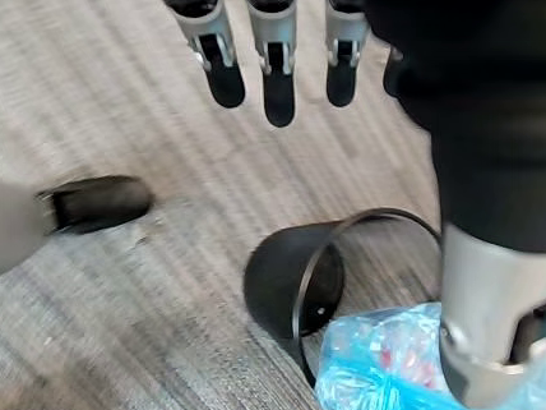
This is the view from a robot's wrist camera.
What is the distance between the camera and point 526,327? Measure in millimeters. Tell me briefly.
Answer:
Point 526,327 lies at roughly 63 millimeters from the camera.
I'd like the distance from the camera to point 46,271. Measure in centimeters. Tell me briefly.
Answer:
In this image, the depth of point 46,271 is roughly 51.8 centimeters.
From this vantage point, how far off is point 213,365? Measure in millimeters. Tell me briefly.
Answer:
From the viewpoint of this photo, point 213,365 is 586 millimeters away.
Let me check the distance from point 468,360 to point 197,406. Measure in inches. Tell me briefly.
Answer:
The distance separating point 468,360 and point 197,406 is roughly 22.9 inches.
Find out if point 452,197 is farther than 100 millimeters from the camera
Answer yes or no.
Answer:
No
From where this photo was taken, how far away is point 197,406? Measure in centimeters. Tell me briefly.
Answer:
The distance from the camera to point 197,406 is 57.8 centimeters.
